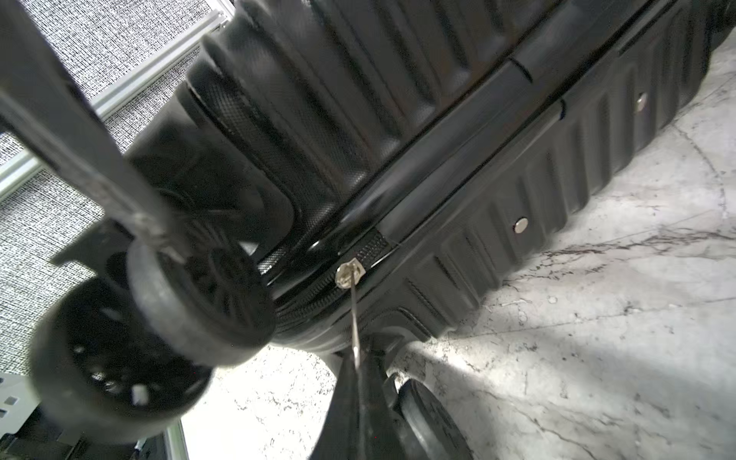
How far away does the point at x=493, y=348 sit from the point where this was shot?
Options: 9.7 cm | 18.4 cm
18.4 cm
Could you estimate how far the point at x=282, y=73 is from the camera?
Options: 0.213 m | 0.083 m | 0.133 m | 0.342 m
0.083 m
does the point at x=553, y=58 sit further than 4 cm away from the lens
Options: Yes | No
Yes
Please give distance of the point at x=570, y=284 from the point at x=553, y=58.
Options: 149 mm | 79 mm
149 mm
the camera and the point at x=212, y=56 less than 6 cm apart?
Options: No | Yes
No
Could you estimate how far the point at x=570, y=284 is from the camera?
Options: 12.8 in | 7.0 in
7.0 in
